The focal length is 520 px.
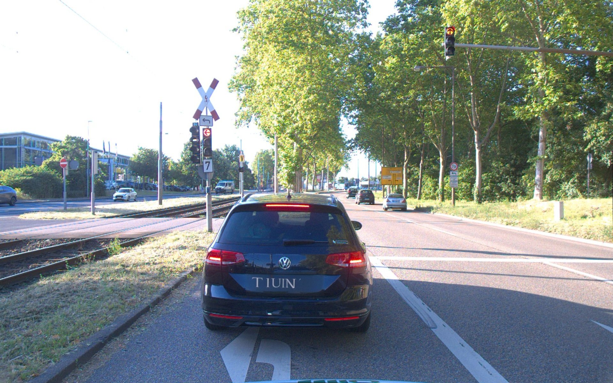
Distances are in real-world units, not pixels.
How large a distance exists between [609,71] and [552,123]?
4181mm

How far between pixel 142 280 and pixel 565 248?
37.6 ft

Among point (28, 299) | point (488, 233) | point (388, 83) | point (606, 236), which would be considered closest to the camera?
point (28, 299)

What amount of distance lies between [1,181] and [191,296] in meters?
53.7

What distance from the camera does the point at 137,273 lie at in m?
8.26

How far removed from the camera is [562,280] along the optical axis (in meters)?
9.09

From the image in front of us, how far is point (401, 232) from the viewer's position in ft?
61.5

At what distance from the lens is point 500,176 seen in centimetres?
5158

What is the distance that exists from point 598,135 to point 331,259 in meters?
28.5

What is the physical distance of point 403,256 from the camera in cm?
1182

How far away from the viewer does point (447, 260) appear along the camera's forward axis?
447 inches

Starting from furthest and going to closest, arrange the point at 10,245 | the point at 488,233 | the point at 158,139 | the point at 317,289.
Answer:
the point at 158,139 > the point at 488,233 > the point at 10,245 > the point at 317,289

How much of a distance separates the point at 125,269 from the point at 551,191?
40.8 meters

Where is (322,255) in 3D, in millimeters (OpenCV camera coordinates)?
(106, 597, 4827)

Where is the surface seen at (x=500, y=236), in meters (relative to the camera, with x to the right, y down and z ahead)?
(6.59, 1.59, 17.99)

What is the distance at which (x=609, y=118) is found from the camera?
3063 cm

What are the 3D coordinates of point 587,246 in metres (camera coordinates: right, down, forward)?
(8.05, 1.61, 15.03)

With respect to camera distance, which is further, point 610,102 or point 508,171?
point 508,171

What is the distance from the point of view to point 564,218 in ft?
70.6

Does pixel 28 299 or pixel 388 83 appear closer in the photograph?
pixel 28 299

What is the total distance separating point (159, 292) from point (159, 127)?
122 ft

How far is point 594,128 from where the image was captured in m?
28.6

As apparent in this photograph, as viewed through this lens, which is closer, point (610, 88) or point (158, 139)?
point (610, 88)
